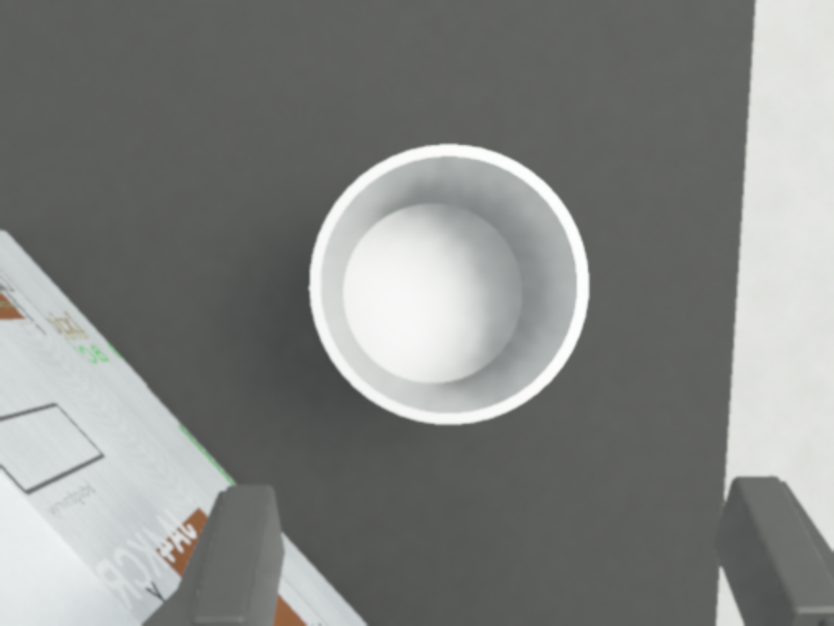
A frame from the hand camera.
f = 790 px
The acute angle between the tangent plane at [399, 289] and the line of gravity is 90°.
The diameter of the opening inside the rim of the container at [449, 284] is 5.6 cm.
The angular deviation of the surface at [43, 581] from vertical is 90°.
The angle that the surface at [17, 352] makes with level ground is 90°.
